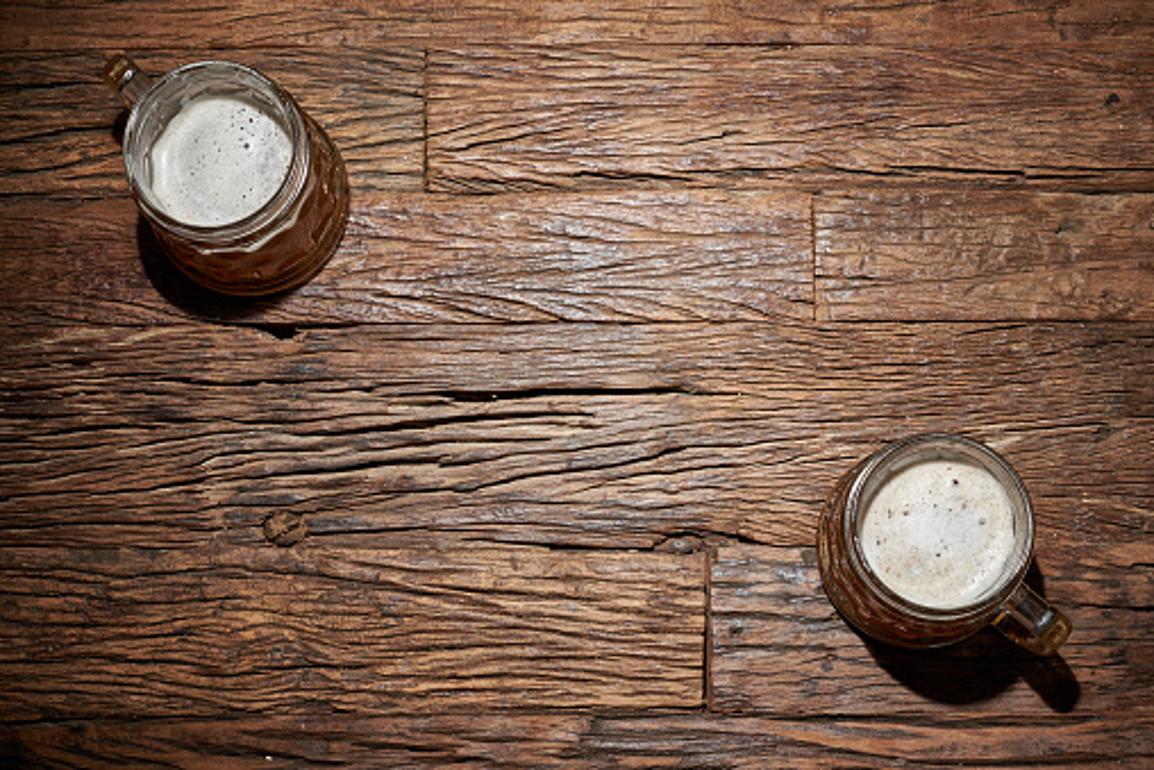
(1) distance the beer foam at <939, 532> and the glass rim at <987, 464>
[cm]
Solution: Roughly 3.8 cm in a straight line.
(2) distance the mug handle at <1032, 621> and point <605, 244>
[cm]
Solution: Roughly 27.0 cm in a straight line.
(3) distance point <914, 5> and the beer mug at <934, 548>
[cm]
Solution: Roughly 27.9 cm in a straight line.
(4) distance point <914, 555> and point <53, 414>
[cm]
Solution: Roughly 42.5 cm in a straight line.
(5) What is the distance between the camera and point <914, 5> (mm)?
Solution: Roughly 742 mm from the viewpoint.
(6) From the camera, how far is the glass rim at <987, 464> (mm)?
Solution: Looks like 667 mm.
